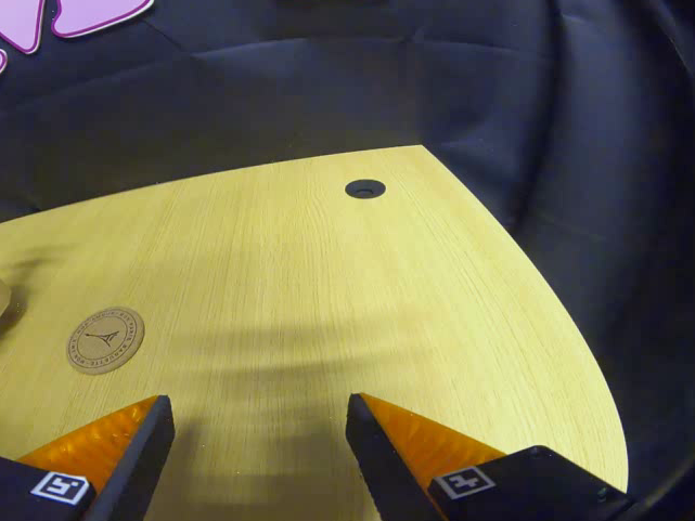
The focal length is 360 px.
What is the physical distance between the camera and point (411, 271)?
0.354 metres

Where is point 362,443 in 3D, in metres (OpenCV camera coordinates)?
(0.012, 0.084, 0.127)

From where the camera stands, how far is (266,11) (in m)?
0.343

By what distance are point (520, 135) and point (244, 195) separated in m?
0.494

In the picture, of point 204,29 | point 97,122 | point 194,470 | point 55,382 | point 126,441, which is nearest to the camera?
point 126,441

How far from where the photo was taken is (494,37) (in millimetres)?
408

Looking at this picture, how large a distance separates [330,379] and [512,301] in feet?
0.634

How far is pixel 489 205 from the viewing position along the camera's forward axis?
61.8 centimetres

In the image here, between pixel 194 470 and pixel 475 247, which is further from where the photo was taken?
pixel 475 247

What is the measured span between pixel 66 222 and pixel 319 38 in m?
0.552

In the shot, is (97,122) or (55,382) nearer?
(55,382)

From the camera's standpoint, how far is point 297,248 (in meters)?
0.390

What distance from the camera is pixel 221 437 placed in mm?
217

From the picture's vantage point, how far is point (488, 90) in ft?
1.590

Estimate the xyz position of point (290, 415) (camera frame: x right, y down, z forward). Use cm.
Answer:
(-3.5, 13.1, 23.5)

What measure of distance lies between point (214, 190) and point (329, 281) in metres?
0.289

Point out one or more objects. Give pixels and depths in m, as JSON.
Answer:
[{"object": "round brown coaster", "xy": [105, 340], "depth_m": 0.283}, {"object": "light wooden table", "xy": [307, 286], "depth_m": 0.344}]

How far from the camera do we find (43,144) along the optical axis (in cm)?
39.0
